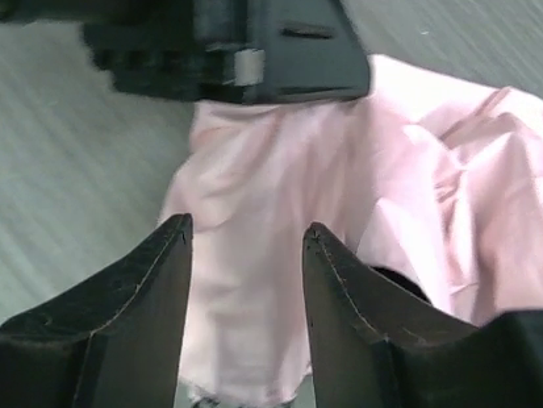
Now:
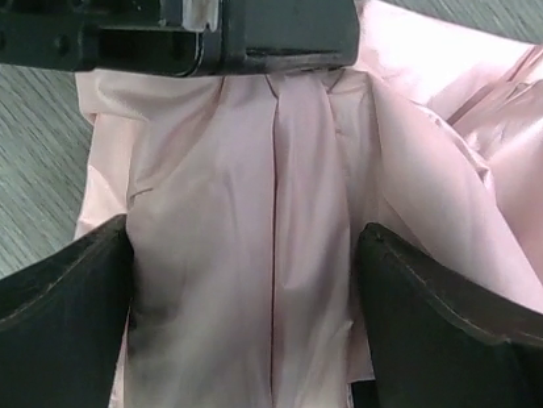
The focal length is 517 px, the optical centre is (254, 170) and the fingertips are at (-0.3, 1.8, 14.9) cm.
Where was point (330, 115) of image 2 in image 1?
[342, 135]
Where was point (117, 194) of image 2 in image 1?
[198, 187]
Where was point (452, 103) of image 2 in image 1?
[439, 125]
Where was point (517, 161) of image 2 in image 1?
[486, 163]
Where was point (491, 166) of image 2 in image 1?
[468, 167]
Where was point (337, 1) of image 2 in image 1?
[350, 55]
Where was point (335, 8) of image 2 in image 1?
[349, 59]
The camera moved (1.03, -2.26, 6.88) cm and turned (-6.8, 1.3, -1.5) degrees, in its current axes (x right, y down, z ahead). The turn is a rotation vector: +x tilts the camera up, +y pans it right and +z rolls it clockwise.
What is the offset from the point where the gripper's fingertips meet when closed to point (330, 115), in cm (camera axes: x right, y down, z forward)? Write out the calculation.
Match in image 1: (342, 135)
Lens distortion: small
With the camera's turn undone = (342, 135) rotated by (6.8, -1.3, 1.5) degrees = (333, 75)
Shift in y = 75 - 115 = -40 px
Pixels from centre = 75 - 170 = -95 px
Depth = (focal length × move down - pixels from centre × move ahead) / shift = (517 × (-2.26) - (-95) × 6.88) / (-40) = (-1168.42 - (-653.6)) / (-40) = -514.82 / (-40) = 12.9 cm
Right of the camera = (x - centre x) × depth / focal length = (330 - 254) × 12.9 / 517 = 1.9 cm
Down from the camera = (y - centre y) × depth / focal length = (115 - 170) × 12.9 / 517 = -1.4 cm
From the fingertips = (right, down, depth) - fingertips = (1.9, -1.4, 12.9) - (-0.3, 1.8, 14.9) = (2.2, -3.2, -2.0) cm
Between the fingers? no
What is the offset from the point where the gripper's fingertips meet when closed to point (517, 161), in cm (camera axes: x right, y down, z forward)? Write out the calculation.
Match in image 1: (486, 163)
Lens distortion: small
With the camera's turn undone = (486, 163) rotated by (6.8, -1.3, 1.5) degrees = (475, 108)
Shift in y = 108 - 161 = -53 px
Pixels from centre = 108 - 170 = -62 px
Depth = (focal length × move down - pixels from centre × move ahead) / shift = (517 × (-2.26) - (-62) × 6.88) / (-53) = (-1168.42 - (-426.56)) / (-53) = -741.86 / (-53) = 14.0 cm
Right of the camera = (x - centre x) × depth / focal length = (517 - 254) × 14.0 / 517 = 7.1 cm
Down from the camera = (y - centre y) × depth / focal length = (161 - 170) × 14.0 / 517 = -0.2 cm
From the fingertips = (right, down, depth) - fingertips = (7.1, -0.2, 14.0) - (-0.3, 1.8, 14.9) = (7.4, -2.0, -0.9) cm
Between the fingers? no
